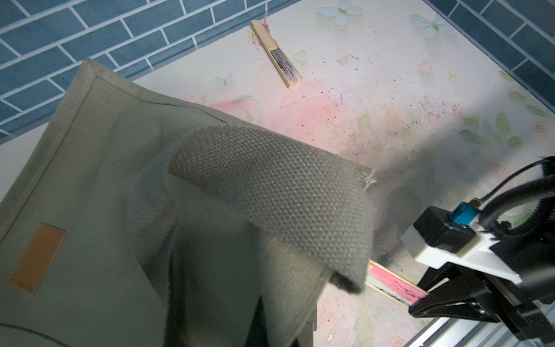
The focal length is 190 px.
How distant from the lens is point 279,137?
0.071 m

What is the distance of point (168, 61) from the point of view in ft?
1.575

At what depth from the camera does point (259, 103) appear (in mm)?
435

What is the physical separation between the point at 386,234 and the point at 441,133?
0.252 metres

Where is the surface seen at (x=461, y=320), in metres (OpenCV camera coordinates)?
(0.318, 0.210, 0.324)

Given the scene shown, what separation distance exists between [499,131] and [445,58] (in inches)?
7.96

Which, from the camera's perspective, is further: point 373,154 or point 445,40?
point 445,40

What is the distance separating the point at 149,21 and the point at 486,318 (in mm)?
695

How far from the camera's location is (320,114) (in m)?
0.429

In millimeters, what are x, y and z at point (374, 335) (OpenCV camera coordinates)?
(168, 228, 318)

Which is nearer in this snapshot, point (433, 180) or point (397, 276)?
point (397, 276)

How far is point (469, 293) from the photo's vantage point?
0.665 ft

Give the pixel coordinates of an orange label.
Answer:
[38, 258]

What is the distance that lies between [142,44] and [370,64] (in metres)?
0.529

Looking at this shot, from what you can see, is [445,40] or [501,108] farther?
[445,40]

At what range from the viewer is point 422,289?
257 millimetres

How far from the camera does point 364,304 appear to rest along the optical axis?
329mm

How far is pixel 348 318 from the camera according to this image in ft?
1.060
